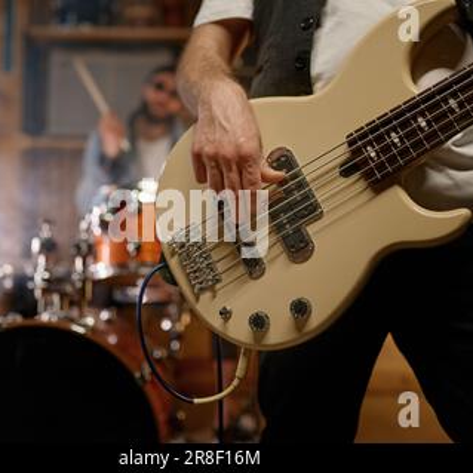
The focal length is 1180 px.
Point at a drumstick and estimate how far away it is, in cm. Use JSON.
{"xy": [95, 94], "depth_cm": 296.3}
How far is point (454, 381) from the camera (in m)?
1.12
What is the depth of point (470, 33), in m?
1.13
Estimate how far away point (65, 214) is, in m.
3.02
